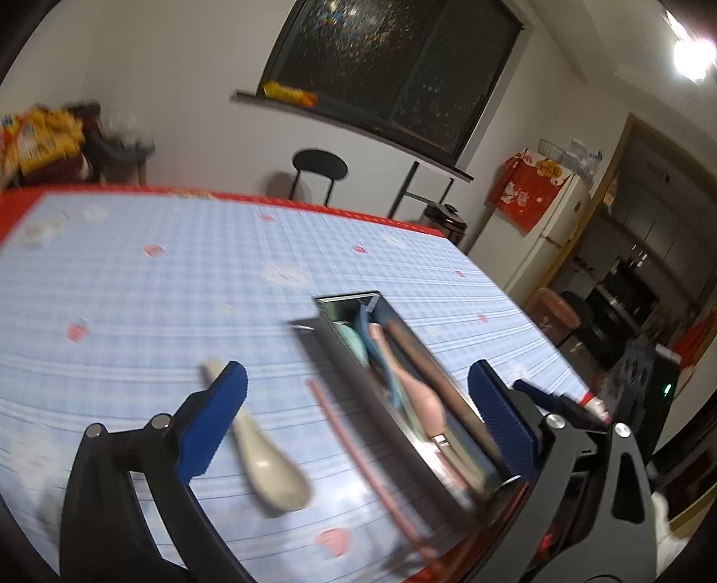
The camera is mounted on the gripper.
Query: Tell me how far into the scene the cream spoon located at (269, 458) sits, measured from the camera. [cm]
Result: about 16.6 cm
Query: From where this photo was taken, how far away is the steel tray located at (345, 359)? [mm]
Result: about 261 mm
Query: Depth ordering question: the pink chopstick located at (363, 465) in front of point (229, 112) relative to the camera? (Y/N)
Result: Y
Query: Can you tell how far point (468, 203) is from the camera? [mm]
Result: about 1888 mm
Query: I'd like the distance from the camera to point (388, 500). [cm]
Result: about 17.5 cm
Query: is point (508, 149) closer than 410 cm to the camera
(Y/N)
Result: Y
